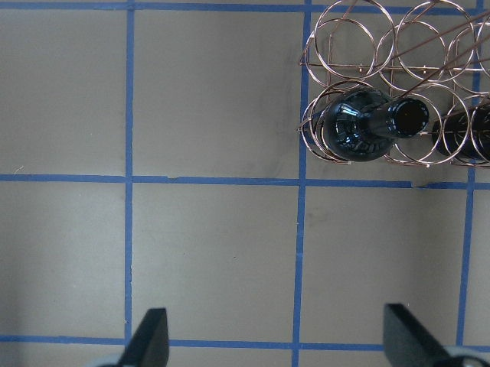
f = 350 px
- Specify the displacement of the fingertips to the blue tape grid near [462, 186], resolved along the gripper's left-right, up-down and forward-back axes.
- 0.292 m to the right, 0.022 m up, 0.342 m forward
